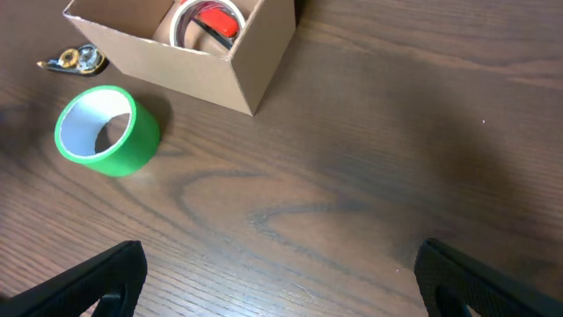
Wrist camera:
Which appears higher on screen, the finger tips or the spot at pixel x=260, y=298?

The finger tips are higher in the shot.

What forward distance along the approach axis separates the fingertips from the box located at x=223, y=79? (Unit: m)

Still 0.200 meters.

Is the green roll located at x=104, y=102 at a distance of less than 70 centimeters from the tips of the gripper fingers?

Yes.

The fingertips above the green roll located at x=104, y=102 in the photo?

No.

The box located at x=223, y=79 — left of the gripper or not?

Yes.

